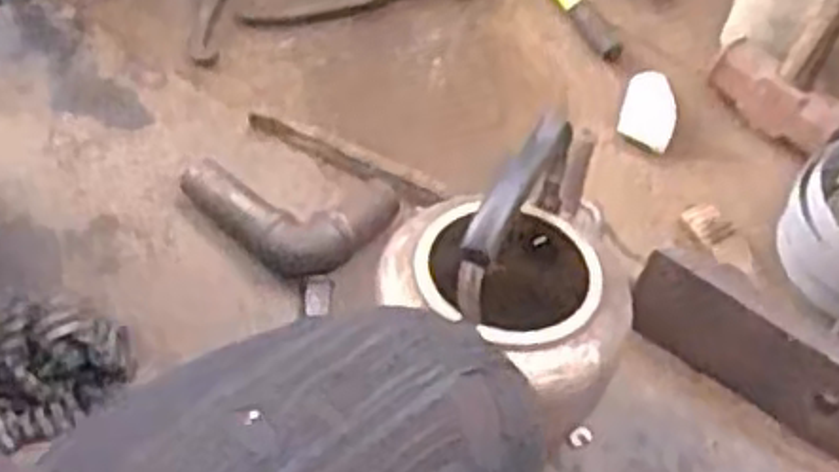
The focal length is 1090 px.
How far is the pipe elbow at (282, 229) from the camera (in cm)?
109.1
